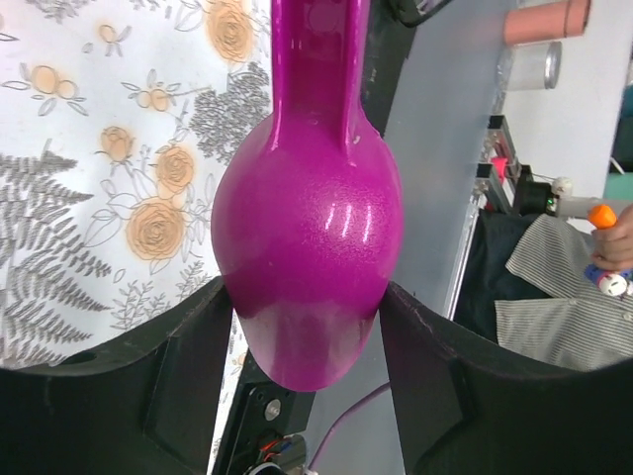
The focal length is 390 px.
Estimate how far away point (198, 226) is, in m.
0.271
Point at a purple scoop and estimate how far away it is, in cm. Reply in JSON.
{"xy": [307, 217], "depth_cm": 10.1}
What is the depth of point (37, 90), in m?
0.186
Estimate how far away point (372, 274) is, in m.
0.114
